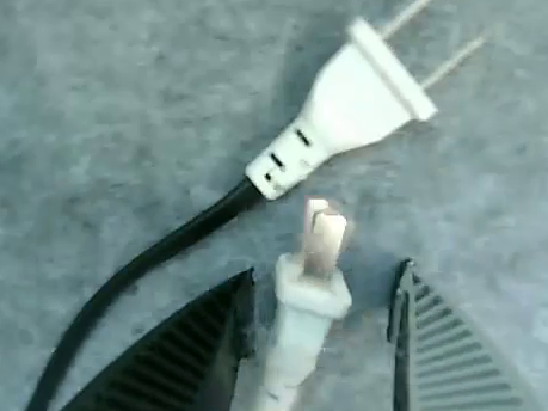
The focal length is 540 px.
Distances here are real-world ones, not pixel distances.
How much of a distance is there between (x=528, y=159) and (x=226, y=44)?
2.69 inches

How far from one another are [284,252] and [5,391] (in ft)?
0.270

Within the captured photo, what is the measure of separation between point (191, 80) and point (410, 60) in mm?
47

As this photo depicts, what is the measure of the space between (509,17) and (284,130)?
0.166 feet

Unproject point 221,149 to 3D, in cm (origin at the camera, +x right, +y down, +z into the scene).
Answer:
(-1.2, -1.3, 12.3)

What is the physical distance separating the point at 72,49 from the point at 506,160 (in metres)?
0.098

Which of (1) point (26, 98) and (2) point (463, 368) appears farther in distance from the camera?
(1) point (26, 98)

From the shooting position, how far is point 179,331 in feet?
0.349

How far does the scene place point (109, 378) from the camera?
93mm

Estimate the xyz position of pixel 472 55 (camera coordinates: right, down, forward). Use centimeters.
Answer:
(4.1, -3.1, 11.2)

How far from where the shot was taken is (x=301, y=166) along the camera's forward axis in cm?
11.6

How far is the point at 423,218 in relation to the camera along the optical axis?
0.118 meters

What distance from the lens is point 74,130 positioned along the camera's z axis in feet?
0.416

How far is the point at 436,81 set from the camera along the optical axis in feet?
0.373

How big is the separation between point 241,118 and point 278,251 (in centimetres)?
3.1

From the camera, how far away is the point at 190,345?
104 mm

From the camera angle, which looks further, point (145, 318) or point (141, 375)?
point (145, 318)

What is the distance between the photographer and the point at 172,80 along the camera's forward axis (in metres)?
0.121

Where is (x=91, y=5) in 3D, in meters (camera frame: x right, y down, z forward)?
(-0.040, -0.044, 0.121)

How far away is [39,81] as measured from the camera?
0.414 ft

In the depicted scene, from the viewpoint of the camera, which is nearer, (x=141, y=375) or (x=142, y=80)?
(x=141, y=375)
